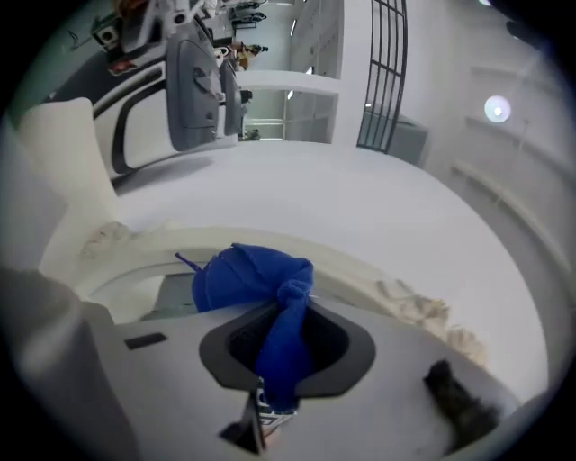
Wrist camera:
Roughly how far is point (x=220, y=263) from point (x=248, y=327) in the actual scene in centimetres? Just the number. -> 5.8
How far would I have to move to get from point (x=273, y=280) to point (x=357, y=118) in a straight line in centimetres? Just the number. -> 252.9
how much behind point (x=248, y=327) is point (x=357, y=118)
(Unit: centimetres) Just the number. -> 154.6
Is point (x=374, y=286) more in the foreground than point (x=273, y=280)? (Y/N) -> N
